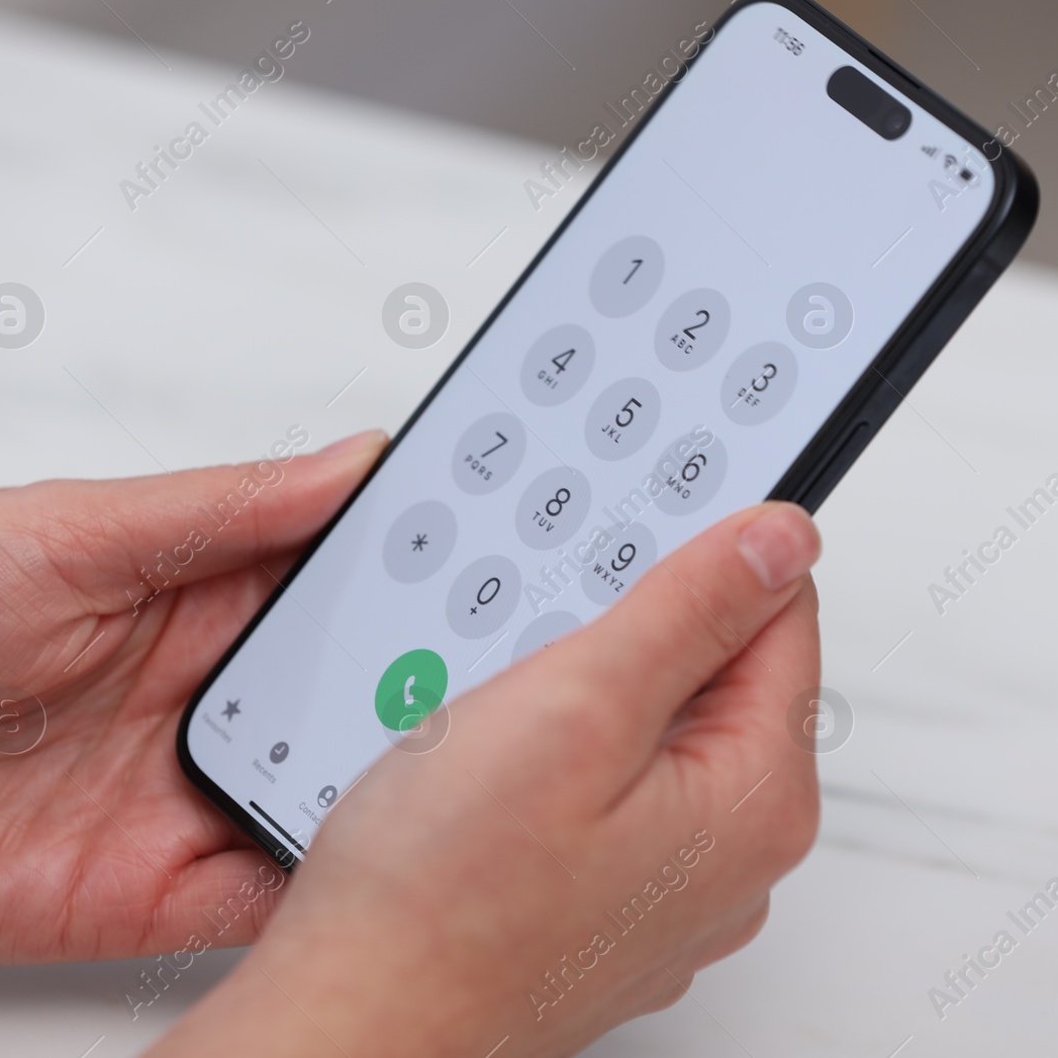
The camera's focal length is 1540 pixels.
Identify whichever of the black smartphone at 623,397 and the point at 629,719 lies farther from the camera. black smartphone at 623,397
What is the Euclidean distance between the black smartphone at 623,397 and the point at 42,5? (in millimetres) Leave out the unit. 190
Roughly how far is the point at 629,719 from the point at 258,162 in the actual scene? (in millimetres) Leave out the unit. 182
Camera-to-point at 258,162 range? (in millimetres) Leave out the unit. 320
how far away is the point at 225,505 from the camera in this shot
(in millimetres) Leave out the unit. 246
If I'm looking through this camera, how far away is the point at 42,5? (in millimetres) Leave out the unit. 336
